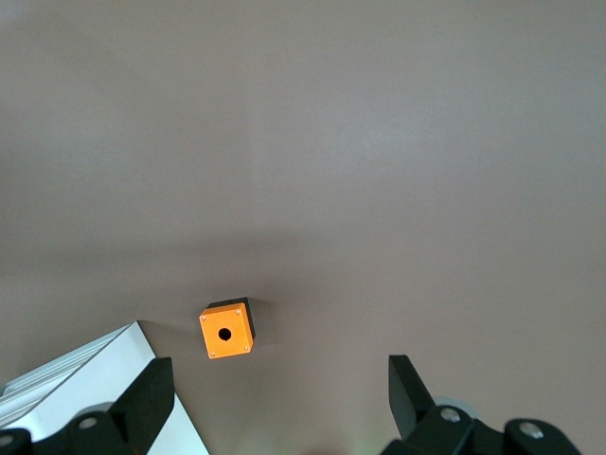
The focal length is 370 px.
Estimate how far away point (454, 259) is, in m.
0.64
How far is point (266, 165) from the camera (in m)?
0.63
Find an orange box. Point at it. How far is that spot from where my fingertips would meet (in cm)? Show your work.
Where the fingertips would meet: pixel (281, 362), depth ≈ 16.4 cm
Orange box: pixel (225, 321), depth ≈ 60.6 cm
Forward = object depth - fingertip depth = 60.6 - 16.4 = 44.2 cm
Right of the fingertips ≈ -12.1 cm
Down from the fingertips ≈ 9.4 cm
Straight-line distance = √(forward² + right² + down²) = √(44.2² + (-12.1)² + 9.4²) = 46.8 cm
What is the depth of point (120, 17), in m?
0.60
